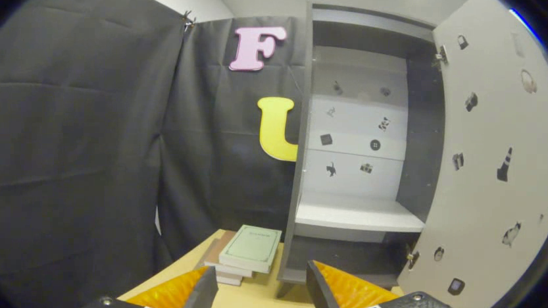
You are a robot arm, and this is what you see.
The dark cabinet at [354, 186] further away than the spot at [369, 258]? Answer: Yes.
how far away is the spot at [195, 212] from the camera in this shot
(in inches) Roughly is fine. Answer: 39 inches.
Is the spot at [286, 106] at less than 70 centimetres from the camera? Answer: No.
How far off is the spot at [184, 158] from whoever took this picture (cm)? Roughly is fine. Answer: 98 centimetres or so.
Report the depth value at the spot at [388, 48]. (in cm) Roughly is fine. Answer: Looks like 58 centimetres.
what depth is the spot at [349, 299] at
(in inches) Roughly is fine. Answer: It's 3 inches away.
